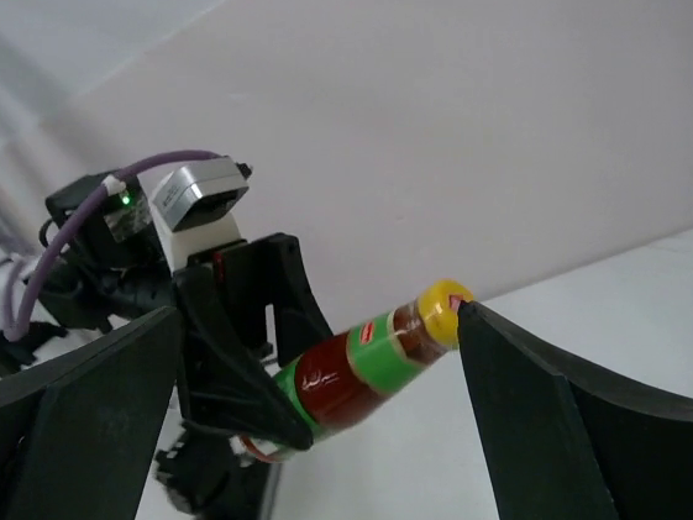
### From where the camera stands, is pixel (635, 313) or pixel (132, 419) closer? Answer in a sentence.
I'd say pixel (132, 419).

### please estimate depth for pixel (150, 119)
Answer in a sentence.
I'd estimate 70.4 centimeters.

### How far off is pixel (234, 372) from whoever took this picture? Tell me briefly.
28.2 centimeters, roughly.

